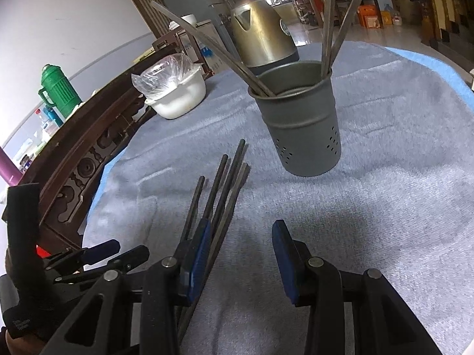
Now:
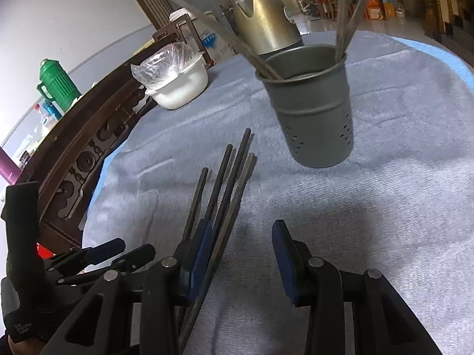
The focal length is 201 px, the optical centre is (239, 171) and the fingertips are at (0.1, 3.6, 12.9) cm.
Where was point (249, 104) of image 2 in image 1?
[245, 116]
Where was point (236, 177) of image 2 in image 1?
[230, 185]
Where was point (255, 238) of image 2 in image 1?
[248, 241]
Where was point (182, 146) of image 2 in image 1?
[180, 155]
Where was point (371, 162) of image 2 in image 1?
[357, 171]
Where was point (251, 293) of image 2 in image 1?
[248, 294]
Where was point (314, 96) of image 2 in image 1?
[301, 111]
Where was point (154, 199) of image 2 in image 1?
[153, 205]
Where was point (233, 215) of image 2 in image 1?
[227, 220]
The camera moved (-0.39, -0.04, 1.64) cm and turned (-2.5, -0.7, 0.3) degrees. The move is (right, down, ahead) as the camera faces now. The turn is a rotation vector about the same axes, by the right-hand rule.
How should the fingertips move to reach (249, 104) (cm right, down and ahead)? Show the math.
Match in image 1: (245, 116)
Lens distortion: small
Corrected for the turn = (245, 116) rotated by (2.5, 0.7, -0.3) degrees = (247, 106)
Parallax in x = 247 - 249 = -2 px, too small to triangulate
Depth ≈ 33.0 cm
Right of the camera ≈ 1.6 cm
Down from the camera ≈ -11.4 cm
From the fingertips = (right, down, depth) - fingertips = (1.6, -11.4, 33.0) - (0.1, 3.6, 12.9) = (1.5, -15.0, 20.1) cm
Between the fingers? no
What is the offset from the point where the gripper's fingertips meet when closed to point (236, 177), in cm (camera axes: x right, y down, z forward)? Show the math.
Match in image 1: (230, 185)
Lens distortion: small
Corrected for the turn = (230, 185) rotated by (2.5, 0.7, -0.3) degrees = (233, 176)
Parallax in x = 233 - 236 = -3 px, too small to triangulate
Depth ≈ 22.8 cm
Right of the camera = (x - centre x) · depth / focal length = (236 - 239) · 22.8 / 201 = -0.3 cm
Down from the camera = (y - centre y) · depth / focal length = (177 - 171) · 22.8 / 201 = 0.7 cm
From the fingertips = (right, down, depth) - fingertips = (-0.3, 0.7, 22.8) - (0.1, 3.6, 12.9) = (-0.4, -2.9, 9.9) cm
Between the fingers? no
